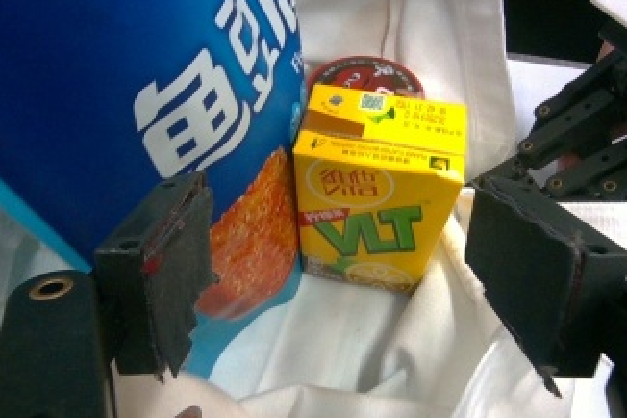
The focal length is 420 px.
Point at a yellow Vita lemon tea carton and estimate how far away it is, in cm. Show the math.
Pixel: (379, 147)
Endpoints: (297, 178), (455, 201)
Apparent size = √((455 - 297)² + (201 - 178)²) = 160 px
Physical size ≈ 6.1 cm
Distance from the camera = focal length × physical size / apparent size = 420 × 6.1 / 160 = 16.0 cm
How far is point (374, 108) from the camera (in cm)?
16.8
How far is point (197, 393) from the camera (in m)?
0.141
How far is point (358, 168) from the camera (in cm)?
15.5
